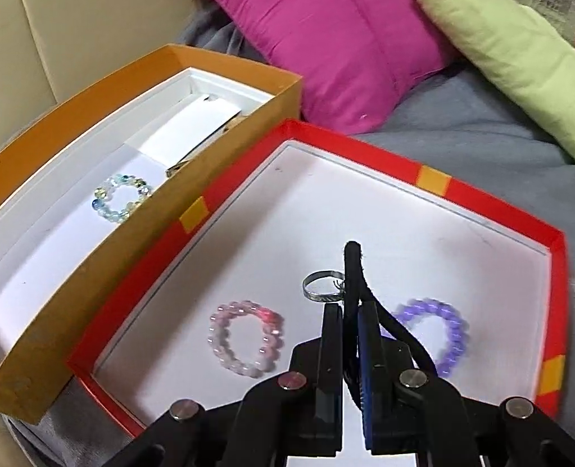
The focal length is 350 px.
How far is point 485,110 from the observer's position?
39.2 cm

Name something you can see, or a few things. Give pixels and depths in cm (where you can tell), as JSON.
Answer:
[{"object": "black hair tie", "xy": [353, 270]}, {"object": "magenta pillow", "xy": [321, 7], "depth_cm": 31.6}, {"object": "small silver ring", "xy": [320, 286]}, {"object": "green blanket", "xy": [569, 102], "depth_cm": 29.4}, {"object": "red tray", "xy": [555, 288], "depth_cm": 19.9}, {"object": "purple bead bracelet", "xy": [453, 325]}]

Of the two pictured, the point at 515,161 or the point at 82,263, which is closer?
the point at 82,263

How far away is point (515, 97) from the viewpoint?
34.1 centimetres

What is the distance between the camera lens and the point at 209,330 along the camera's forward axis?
210mm

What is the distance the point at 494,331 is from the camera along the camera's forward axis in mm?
197

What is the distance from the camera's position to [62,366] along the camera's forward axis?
7.03 inches

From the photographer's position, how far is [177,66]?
14.87 inches

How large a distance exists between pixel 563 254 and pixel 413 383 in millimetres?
226

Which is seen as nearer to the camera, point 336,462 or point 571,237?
point 336,462

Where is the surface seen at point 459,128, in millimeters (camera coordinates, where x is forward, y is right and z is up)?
(368, 206, 129)

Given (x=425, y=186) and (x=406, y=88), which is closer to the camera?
(x=425, y=186)

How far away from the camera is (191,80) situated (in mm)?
354

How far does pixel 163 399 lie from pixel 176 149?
0.724 ft

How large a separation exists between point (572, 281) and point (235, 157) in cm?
31.2

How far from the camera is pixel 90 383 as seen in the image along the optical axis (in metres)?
0.172

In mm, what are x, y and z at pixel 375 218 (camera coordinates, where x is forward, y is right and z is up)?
(262, 68, 12)

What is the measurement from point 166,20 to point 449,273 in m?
0.458
